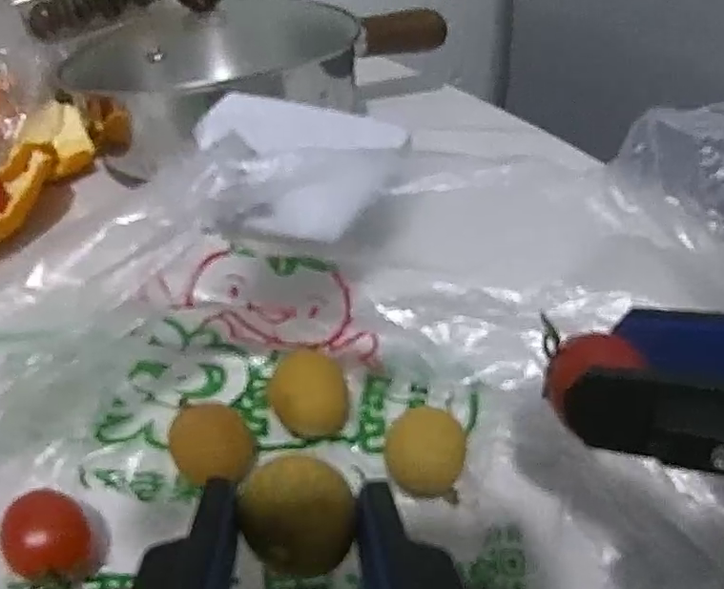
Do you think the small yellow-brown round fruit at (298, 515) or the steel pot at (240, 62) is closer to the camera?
the small yellow-brown round fruit
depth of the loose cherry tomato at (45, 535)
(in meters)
0.128 meters
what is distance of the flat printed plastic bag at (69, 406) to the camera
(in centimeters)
16.4 centimeters
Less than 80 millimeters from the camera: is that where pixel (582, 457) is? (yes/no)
no
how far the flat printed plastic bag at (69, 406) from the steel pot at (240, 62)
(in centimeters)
19.8 centimeters
